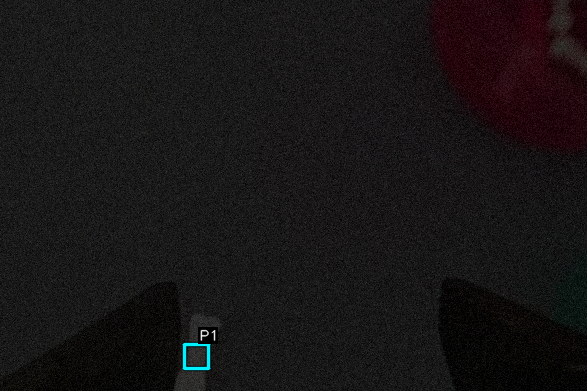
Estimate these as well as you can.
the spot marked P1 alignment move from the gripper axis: 29 mm to the left and 40 mm down
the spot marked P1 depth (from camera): 166 mm
